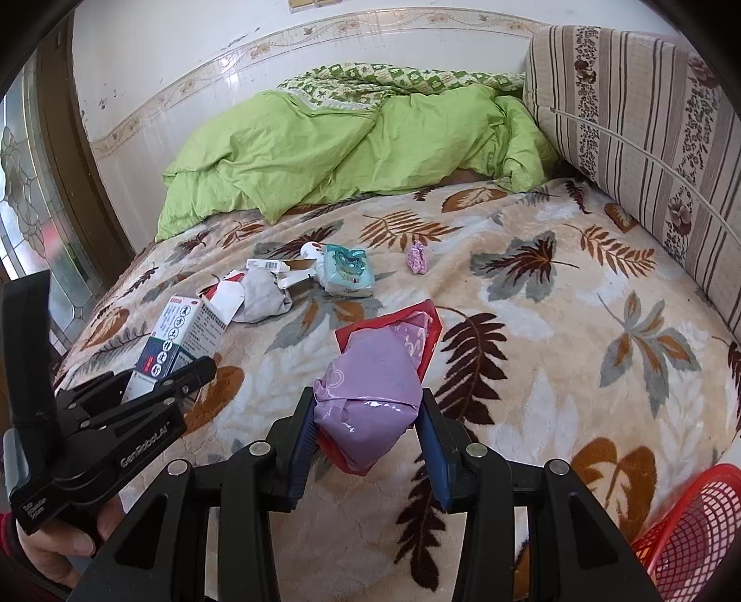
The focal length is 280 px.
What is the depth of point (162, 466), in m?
0.181
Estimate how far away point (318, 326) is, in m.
0.295
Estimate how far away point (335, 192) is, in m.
0.593
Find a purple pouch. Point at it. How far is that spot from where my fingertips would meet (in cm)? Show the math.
Where the fingertips would meet: at (367, 397), depth ≈ 12.9 cm
Purple pouch: at (369, 391), depth ≈ 9.9 cm
Ahead = object depth − fingertip depth = 9.9 − 12.9 = -3.0 cm
Right of the fingertips ≈ 0.0 cm
Down from the fingertips ≈ -1.1 cm
Straight-line distance = √(ahead² + right² + down²) = √((-3.0)² + 0.0² + (-1.1)²) = 3.2 cm
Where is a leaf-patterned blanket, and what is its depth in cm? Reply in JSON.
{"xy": [580, 348], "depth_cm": 19.7}
